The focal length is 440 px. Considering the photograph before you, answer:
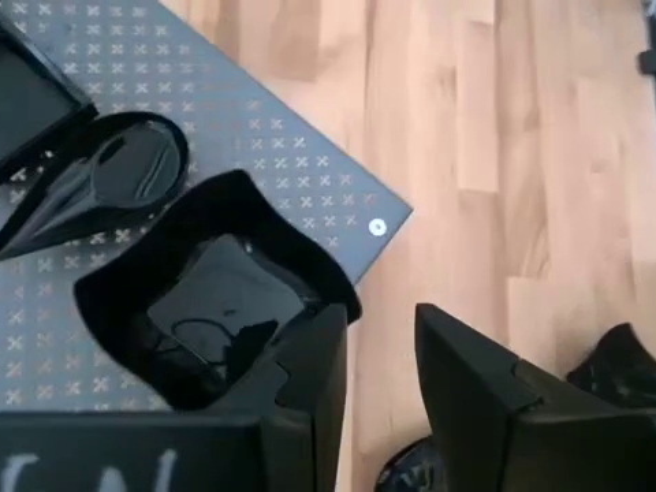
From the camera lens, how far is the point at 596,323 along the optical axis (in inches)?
15.77

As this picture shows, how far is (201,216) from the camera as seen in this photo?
0.199 metres

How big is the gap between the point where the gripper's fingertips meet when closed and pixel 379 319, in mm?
261

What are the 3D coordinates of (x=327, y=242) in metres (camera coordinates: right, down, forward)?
(0.000, -0.002, 0.227)

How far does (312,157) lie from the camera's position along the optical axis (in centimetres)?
24.0

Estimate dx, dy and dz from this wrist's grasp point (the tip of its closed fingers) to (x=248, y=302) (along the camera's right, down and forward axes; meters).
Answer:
(-0.051, 0.006, 0.100)

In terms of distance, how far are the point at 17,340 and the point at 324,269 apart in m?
0.139

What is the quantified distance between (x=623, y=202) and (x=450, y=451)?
1.506 feet

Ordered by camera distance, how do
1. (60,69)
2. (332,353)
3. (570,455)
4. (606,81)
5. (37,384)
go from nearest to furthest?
(570,455) < (332,353) < (37,384) < (60,69) < (606,81)

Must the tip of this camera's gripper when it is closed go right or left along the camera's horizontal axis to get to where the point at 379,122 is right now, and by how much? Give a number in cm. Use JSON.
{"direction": "right", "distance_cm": 3.3}

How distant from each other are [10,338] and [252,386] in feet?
0.602

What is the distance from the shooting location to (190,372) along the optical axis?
0.190 metres

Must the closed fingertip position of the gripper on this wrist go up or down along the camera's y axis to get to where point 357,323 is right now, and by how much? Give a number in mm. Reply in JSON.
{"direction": "down", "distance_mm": 43}

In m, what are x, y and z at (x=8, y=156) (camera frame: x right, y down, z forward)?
(-0.137, -0.038, 0.193)

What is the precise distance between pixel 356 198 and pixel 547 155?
290 mm

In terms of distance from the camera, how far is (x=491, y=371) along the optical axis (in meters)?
0.070

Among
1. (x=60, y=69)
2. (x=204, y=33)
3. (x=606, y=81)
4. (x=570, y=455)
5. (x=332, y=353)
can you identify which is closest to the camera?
(x=570, y=455)

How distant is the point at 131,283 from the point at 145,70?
11.7 cm

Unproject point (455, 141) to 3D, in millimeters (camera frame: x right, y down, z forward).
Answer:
(122, -99, 418)

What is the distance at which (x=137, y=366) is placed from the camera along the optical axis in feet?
0.557

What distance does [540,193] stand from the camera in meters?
0.422

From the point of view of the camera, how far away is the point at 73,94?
0.203m

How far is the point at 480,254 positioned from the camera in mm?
395

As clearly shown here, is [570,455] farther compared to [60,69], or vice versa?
[60,69]

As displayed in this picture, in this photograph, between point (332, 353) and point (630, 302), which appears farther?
point (630, 302)

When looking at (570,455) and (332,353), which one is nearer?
(570,455)

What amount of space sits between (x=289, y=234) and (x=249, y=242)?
1.21 inches
